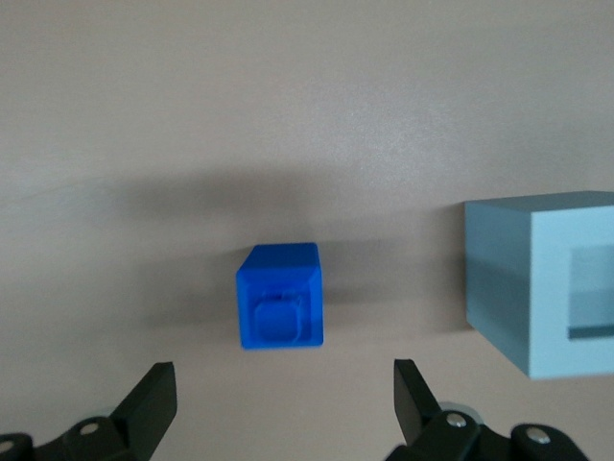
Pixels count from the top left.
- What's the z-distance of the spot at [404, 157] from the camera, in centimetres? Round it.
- It's roughly 25 centimetres from the lens.
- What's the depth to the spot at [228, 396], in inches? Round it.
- Estimated at 11 inches.
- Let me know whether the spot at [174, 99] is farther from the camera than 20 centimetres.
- Yes.
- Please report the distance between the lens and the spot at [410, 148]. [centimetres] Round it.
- Maybe 25 centimetres.
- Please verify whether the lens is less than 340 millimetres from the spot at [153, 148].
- Yes.
